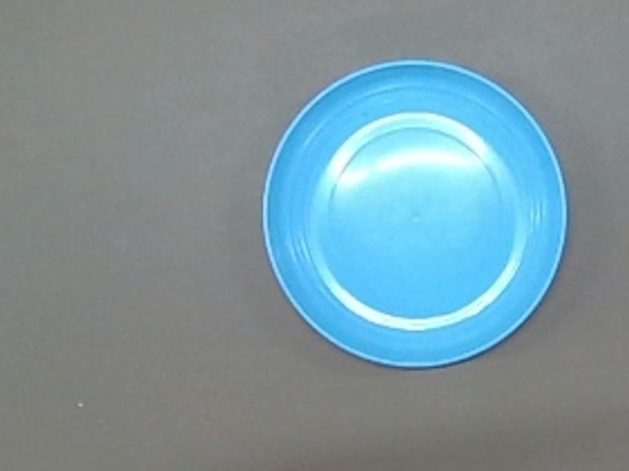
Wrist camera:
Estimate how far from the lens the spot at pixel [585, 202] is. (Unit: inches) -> approx. 22.8 inches
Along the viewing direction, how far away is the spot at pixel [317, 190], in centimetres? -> approx. 59.5 centimetres
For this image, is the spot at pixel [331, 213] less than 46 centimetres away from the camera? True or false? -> false
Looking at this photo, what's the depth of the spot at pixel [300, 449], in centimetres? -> approx. 60.5 centimetres
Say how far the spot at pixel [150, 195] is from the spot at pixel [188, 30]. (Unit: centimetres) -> approx. 11.3 centimetres
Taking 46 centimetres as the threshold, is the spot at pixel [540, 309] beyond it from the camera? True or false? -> true
